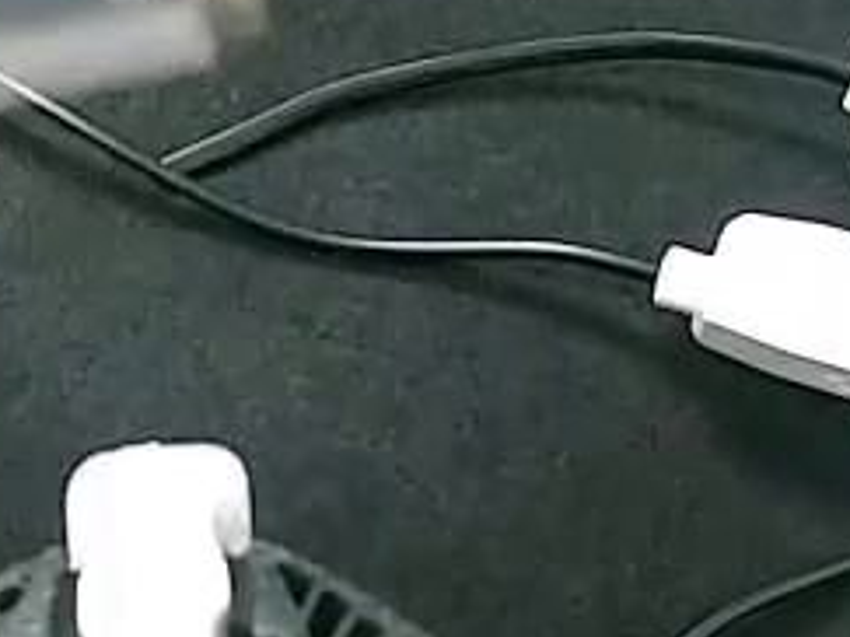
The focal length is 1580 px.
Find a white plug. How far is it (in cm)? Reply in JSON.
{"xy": [152, 554], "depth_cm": 13.0}
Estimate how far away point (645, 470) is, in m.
0.257
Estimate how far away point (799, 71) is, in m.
0.293
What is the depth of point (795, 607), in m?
0.246
